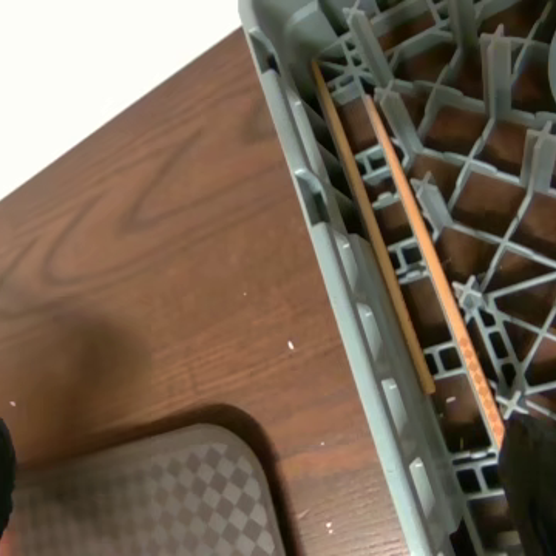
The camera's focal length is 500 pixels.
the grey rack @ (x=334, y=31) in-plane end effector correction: Right: 6 cm, up: 8 cm.
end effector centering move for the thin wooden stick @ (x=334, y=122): Right: 6 cm, up: 2 cm.
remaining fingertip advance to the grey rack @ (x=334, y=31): 31 cm.
